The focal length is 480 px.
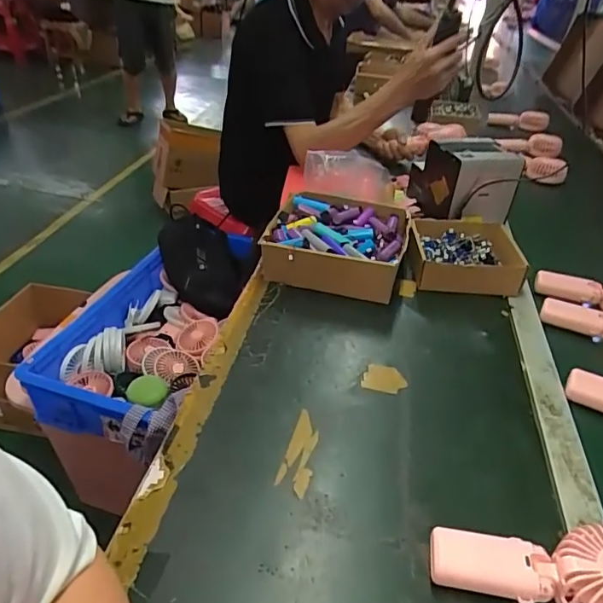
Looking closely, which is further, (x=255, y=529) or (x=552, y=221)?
(x=552, y=221)

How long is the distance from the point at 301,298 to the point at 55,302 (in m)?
1.004

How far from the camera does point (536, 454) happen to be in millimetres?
518

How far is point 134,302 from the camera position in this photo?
104.7 cm

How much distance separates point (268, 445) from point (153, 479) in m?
0.117

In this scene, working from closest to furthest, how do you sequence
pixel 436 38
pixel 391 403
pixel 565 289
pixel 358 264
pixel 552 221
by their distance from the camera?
pixel 391 403 < pixel 358 264 < pixel 565 289 < pixel 436 38 < pixel 552 221

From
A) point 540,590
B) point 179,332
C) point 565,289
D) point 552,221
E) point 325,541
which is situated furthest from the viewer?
point 552,221

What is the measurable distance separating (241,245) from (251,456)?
73.4 centimetres

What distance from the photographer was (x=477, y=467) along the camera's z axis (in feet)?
1.659

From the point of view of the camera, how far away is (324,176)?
0.852m

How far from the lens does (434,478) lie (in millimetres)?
491

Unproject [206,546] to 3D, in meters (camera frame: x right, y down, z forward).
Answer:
(-0.083, 0.215, 0.421)

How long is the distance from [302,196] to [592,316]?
482 mm

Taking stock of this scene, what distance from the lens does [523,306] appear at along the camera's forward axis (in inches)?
28.67

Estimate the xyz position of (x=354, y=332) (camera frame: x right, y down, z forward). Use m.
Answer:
(0.074, 0.043, 0.675)

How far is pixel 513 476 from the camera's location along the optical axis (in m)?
0.493

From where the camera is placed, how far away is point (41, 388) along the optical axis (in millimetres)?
776

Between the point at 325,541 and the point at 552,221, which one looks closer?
the point at 325,541

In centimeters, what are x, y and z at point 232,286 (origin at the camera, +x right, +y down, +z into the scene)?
(-16.0, -3.6, 111.7)

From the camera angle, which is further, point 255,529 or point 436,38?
point 436,38

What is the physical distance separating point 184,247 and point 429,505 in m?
0.849

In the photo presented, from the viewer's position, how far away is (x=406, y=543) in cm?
43.0

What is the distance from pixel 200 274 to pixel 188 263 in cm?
4.3
